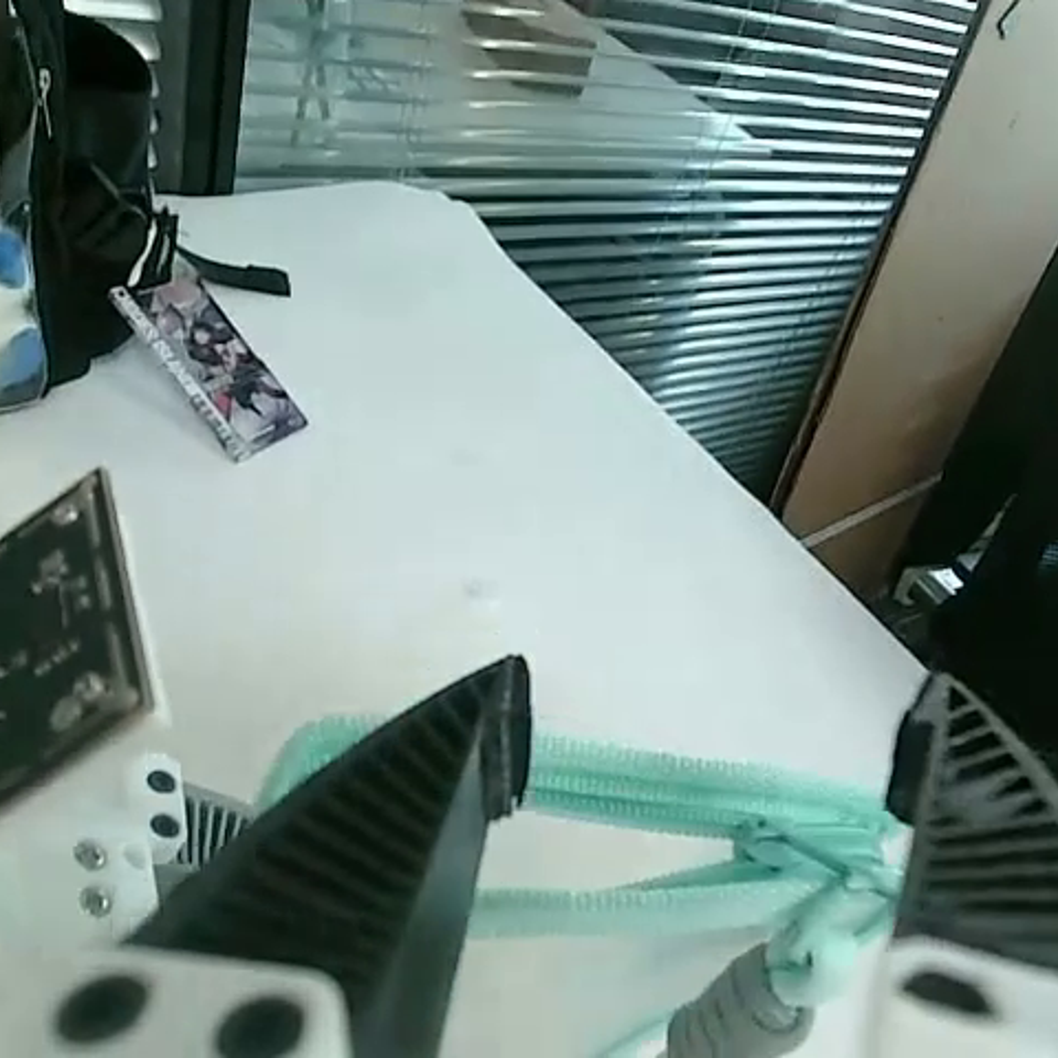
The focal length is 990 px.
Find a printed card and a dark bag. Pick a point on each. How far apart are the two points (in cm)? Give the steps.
Printed card: at (208, 364), depth ~ 49.9 cm
Dark bag: at (89, 179), depth ~ 44.3 cm
Gap in the image plane ~ 7.9 cm
Depth gap = 49.9 - 44.3 = 5.6 cm
Distance = sqrt(gap in the image plane**2 + depth gap**2) = sqrt(7.9**2 + 5.6**2) = 9.7 cm
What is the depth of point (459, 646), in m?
0.450
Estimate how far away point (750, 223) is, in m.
1.033
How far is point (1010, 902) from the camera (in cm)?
8.7
